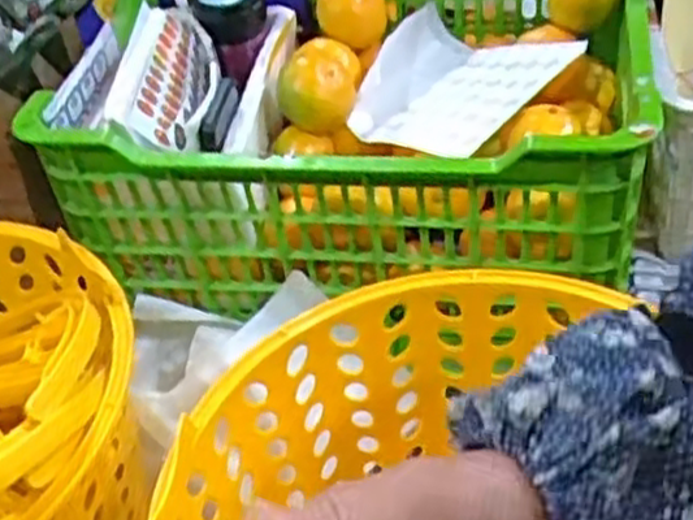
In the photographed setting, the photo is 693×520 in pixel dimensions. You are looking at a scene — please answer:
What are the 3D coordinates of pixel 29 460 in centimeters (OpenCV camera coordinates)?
(-16.7, 10.5, 49.4)

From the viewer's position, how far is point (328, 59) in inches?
33.28

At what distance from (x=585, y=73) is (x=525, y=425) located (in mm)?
608

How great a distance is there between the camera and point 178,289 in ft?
2.666

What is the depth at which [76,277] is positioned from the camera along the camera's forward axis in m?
0.685

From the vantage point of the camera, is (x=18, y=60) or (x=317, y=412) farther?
(x=18, y=60)

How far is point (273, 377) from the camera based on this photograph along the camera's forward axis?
0.588m

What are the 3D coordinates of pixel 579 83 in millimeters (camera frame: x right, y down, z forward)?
(212, -160, 848)

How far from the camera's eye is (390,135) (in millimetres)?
821

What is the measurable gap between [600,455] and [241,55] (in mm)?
672

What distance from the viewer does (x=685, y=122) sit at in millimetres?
741

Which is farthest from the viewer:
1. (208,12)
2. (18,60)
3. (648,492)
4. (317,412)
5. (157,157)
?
(208,12)

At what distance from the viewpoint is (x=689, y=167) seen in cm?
77.2

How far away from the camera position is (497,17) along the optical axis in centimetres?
96.7

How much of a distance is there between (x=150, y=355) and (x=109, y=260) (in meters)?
0.093

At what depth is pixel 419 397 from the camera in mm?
662

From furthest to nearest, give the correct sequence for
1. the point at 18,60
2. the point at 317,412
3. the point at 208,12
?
the point at 208,12 > the point at 18,60 > the point at 317,412

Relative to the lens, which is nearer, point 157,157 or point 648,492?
point 648,492

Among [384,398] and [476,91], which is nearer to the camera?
[384,398]

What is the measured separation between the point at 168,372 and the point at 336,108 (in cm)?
27.6

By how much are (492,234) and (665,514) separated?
427mm

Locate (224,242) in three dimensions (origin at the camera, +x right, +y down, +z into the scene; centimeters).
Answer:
(-10.0, -1.4, 76.4)

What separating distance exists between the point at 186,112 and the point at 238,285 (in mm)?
153
